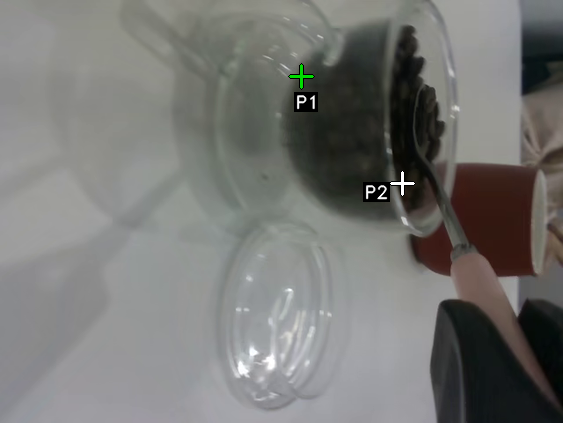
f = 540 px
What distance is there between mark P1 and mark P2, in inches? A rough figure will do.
It's about 2 inches.
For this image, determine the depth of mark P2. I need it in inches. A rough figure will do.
Roughly 8 inches.
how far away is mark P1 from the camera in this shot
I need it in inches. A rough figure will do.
8 inches or so.
